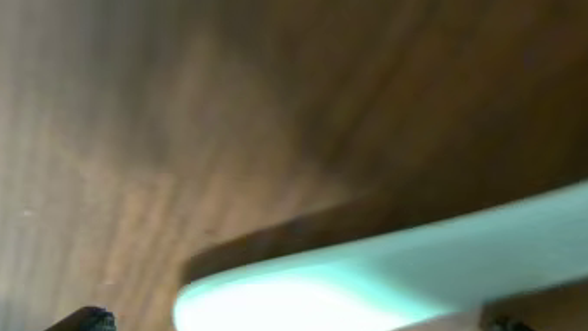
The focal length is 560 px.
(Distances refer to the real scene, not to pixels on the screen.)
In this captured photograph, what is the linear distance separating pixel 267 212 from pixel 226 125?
1.9 centimetres

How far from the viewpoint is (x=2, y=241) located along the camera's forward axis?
0.558 ft

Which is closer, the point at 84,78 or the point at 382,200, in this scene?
the point at 382,200

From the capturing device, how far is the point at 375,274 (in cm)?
10.3

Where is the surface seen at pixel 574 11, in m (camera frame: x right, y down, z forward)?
(0.037, -0.020, 0.073)

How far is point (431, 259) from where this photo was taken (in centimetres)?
9.6

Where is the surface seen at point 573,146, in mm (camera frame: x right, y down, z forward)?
(40, -3, 81)

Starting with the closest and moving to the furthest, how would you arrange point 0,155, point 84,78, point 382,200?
point 382,200
point 84,78
point 0,155

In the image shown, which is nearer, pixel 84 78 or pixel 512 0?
pixel 512 0

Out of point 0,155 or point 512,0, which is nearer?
point 512,0

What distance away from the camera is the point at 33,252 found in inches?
6.47

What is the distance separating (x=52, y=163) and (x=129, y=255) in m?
0.030

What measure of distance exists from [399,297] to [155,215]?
0.197 ft

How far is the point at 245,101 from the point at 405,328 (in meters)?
0.053

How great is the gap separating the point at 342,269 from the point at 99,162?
0.211 feet

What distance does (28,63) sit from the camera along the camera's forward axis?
130 millimetres

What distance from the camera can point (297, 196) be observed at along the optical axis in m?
0.109

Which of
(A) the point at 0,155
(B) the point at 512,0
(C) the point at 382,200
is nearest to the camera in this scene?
(B) the point at 512,0

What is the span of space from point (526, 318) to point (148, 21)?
0.087m

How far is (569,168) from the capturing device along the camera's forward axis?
0.082 m

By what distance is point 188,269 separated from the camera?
13.4 cm

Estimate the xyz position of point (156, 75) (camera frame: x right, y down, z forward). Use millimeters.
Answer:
(-28, -18, 113)

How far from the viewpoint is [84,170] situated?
0.449 feet
